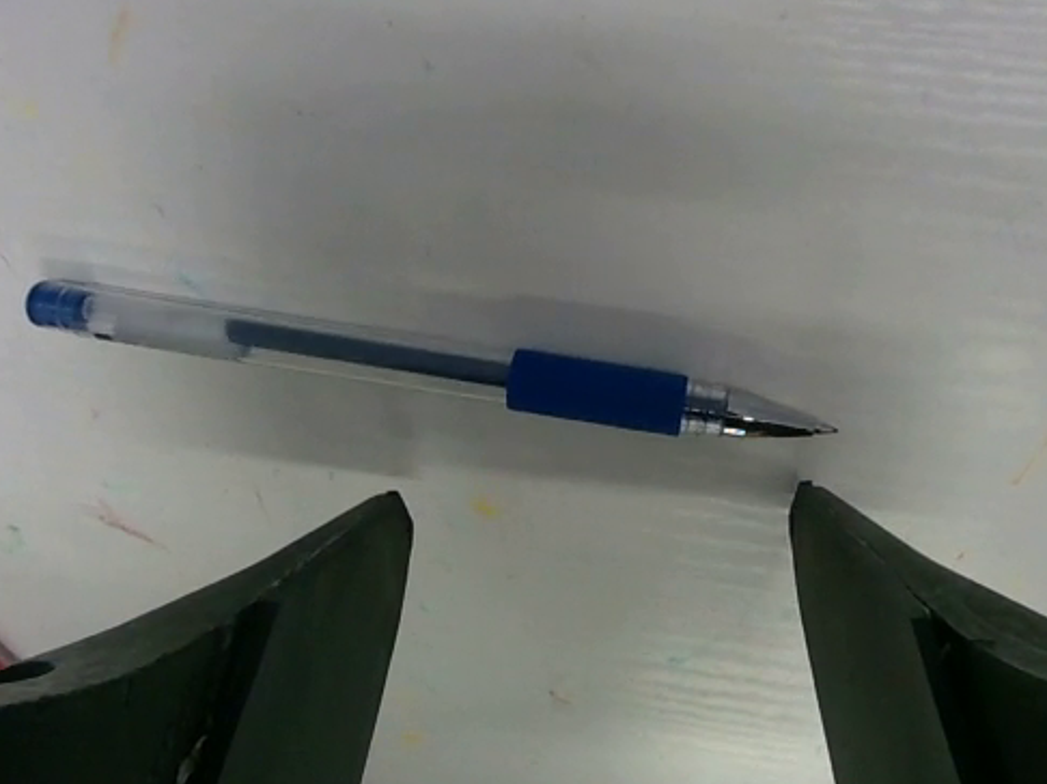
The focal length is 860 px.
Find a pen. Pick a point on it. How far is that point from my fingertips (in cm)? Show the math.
Where the fingertips would meet: pixel (599, 510), depth ≈ 14.9 cm
Pen: pixel (535, 382), depth ≈ 14.1 cm
Forward = object depth - fingertip depth = 14.1 - 14.9 = -0.8 cm
Right of the fingertips ≈ -1.0 cm
Down from the fingertips ≈ -2.2 cm
Distance = √(forward² + right² + down²) = √((-0.8)² + (-1.0)² + (-2.2)²) = 2.5 cm
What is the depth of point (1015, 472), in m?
0.14
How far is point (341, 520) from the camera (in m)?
0.13
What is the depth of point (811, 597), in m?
0.14
